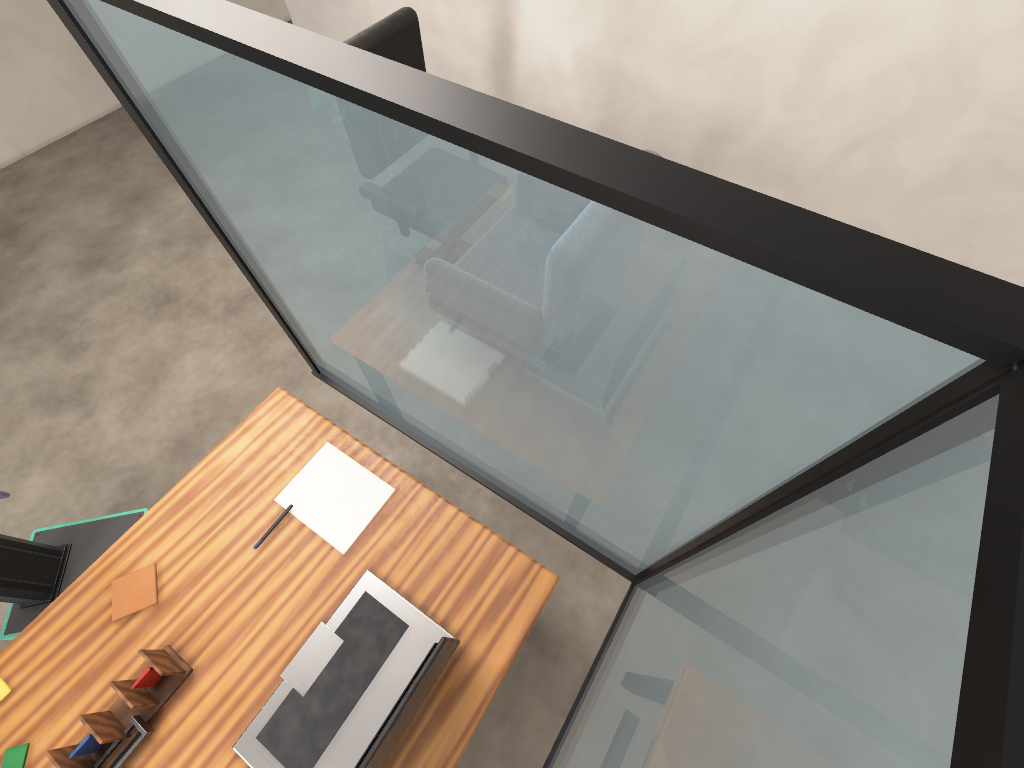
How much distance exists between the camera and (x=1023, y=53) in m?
1.773

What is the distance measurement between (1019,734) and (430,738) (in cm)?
117.3

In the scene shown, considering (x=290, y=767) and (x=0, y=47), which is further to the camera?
(x=0, y=47)

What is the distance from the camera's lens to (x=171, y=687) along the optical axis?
1.097 m

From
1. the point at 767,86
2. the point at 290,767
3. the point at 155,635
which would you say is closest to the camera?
the point at 290,767

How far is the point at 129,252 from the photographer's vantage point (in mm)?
2928

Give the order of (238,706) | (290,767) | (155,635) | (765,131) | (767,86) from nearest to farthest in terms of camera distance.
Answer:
1. (290,767)
2. (238,706)
3. (155,635)
4. (767,86)
5. (765,131)

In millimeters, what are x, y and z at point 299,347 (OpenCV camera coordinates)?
(-676, -116, 1450)

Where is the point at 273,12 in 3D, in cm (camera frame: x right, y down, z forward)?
(-230.1, -358.4, 439.8)

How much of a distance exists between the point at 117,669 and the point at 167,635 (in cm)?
12.1

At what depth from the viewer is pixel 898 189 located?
2.317m

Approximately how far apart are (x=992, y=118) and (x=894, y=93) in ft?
1.270

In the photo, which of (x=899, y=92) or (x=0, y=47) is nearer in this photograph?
(x=899, y=92)

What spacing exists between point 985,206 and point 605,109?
2006 millimetres

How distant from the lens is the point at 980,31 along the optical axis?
1.792 m

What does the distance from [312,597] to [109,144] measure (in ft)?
13.825

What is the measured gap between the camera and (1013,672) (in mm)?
200

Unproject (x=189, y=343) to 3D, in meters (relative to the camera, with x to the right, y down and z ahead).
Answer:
(-1.816, -0.228, 2.567)

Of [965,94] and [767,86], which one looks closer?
[965,94]

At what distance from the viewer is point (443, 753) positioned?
1.044m

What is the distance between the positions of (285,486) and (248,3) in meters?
5.048

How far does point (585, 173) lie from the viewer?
37.9 centimetres

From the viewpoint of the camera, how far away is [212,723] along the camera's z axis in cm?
107.3
